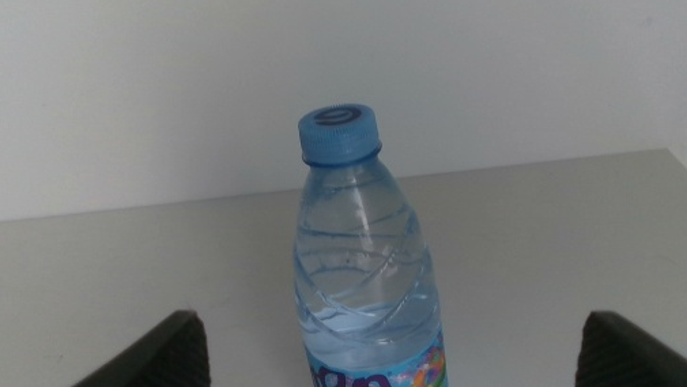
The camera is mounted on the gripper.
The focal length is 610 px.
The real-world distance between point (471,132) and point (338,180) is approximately 33.2cm.
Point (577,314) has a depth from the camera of 37.3cm.
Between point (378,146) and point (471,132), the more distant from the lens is point (471,132).
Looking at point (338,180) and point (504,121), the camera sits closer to point (338,180).
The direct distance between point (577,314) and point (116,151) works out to 43.3cm.
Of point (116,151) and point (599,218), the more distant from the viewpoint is point (116,151).
